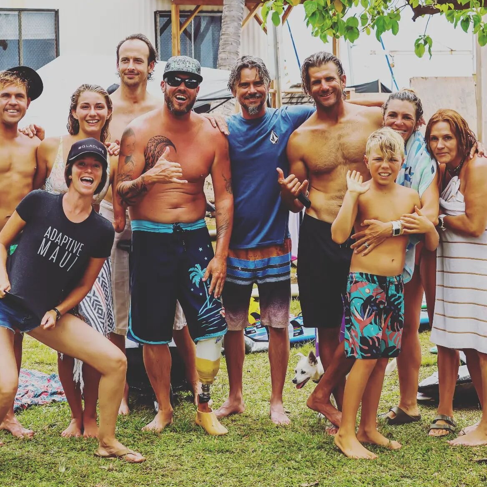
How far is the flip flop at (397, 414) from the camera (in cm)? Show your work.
Edge pixels: (378, 417), (420, 414)
True span ~ 26.3 cm
Span in the image = sqrt((420 - 378)**2 + (417 - 414)**2) = 42 px
Focal length ~ 740 px
Distance from the camera = focal length * true span / span in the image = 740 * 26.3 / 42 = 463.4 cm
